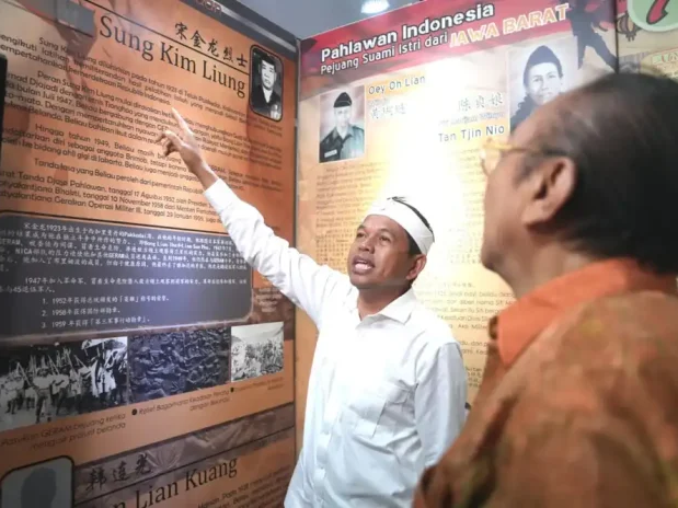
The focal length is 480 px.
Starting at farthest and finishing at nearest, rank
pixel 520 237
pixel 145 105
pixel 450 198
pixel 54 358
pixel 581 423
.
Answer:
pixel 450 198
pixel 145 105
pixel 54 358
pixel 520 237
pixel 581 423

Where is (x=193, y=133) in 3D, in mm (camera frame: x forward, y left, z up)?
(1725, 529, 440)

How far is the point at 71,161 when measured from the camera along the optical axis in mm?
1342

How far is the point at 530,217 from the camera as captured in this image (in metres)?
0.64

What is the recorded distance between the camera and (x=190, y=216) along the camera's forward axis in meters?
1.71

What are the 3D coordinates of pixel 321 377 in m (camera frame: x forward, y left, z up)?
(1.58, 0.06, -0.41)

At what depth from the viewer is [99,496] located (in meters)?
1.40

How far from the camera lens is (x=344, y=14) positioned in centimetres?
228

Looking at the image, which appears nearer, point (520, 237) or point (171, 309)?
point (520, 237)

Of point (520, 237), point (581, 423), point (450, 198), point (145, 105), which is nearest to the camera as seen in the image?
point (581, 423)

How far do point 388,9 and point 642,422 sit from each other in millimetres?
2097

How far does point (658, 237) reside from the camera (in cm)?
59

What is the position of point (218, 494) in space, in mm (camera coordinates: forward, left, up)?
(1792, 455, -907)

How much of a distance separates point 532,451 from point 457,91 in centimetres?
165

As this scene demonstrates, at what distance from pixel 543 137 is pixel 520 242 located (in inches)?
5.7

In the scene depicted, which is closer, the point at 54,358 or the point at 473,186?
the point at 54,358

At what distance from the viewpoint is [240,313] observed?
1.92m

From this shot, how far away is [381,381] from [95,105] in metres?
1.18

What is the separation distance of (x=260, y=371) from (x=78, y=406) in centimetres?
77

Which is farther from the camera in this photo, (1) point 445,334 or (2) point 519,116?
(2) point 519,116

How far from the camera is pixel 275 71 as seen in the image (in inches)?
82.8

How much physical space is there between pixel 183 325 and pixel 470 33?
1.52m

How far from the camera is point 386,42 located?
1997mm
